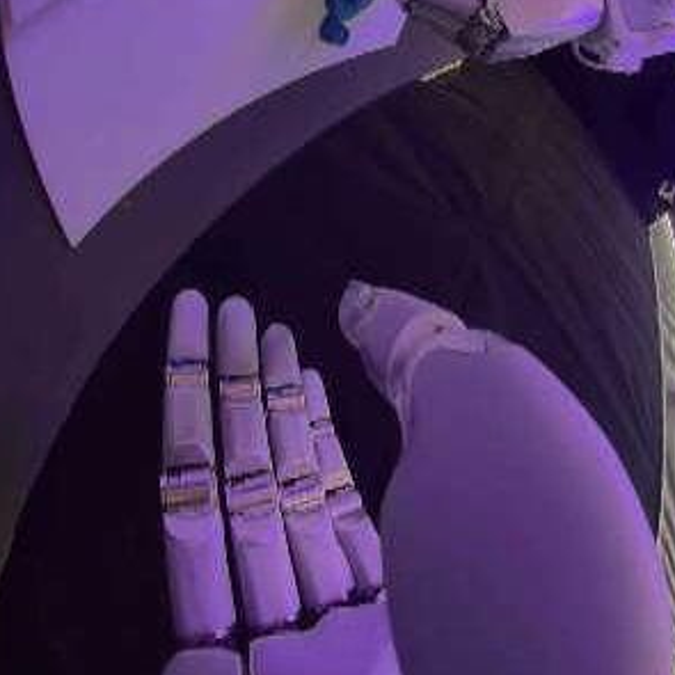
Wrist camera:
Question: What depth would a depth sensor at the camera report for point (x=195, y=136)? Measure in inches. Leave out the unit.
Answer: 8.0

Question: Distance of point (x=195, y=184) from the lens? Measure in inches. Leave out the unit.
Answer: 9.4

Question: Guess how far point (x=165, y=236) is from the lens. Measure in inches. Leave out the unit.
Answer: 9.4

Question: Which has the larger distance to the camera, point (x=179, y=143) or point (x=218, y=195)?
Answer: point (x=218, y=195)

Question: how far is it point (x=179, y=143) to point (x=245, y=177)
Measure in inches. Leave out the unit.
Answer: 4.3

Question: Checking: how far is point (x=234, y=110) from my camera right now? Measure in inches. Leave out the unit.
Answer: 8.8

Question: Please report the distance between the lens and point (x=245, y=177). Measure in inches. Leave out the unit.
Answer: 11.8

